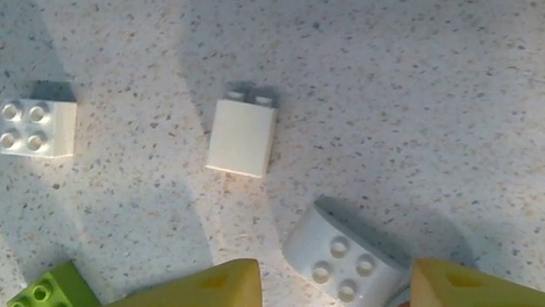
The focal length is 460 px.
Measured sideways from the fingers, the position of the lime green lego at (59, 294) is 15 cm to the left.
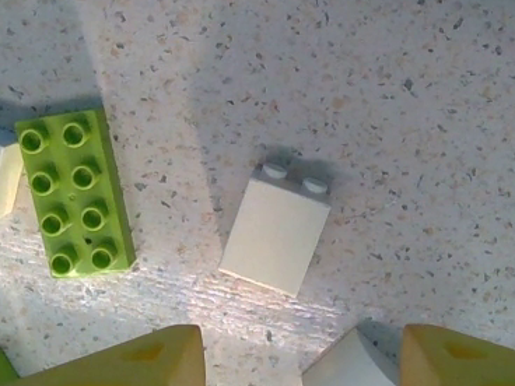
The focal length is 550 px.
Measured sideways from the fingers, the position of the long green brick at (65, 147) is 9 cm to the left.
